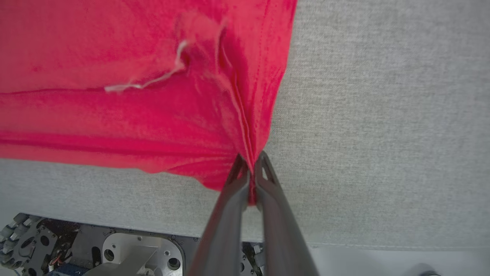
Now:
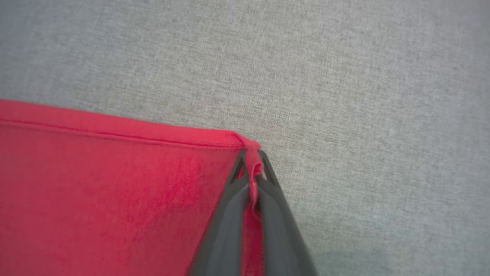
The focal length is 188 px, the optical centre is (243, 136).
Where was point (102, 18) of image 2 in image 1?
out of view
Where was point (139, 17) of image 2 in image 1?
out of view
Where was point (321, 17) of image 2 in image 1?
out of view
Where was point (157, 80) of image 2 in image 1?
out of view
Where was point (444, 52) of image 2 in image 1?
out of view
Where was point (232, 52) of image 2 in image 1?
out of view
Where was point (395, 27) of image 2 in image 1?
out of view
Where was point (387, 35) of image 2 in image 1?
out of view
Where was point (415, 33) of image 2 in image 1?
out of view
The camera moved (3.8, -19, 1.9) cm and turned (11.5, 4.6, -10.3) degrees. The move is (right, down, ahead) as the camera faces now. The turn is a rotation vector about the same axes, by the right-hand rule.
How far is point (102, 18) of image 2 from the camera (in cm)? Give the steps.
Match in image 1: out of view, so can't triangulate
Depth by eye ≈ 11.7 cm
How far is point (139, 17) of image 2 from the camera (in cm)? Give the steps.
Match in image 1: out of view, so can't triangulate
Depth by eye ≈ 11.8 cm
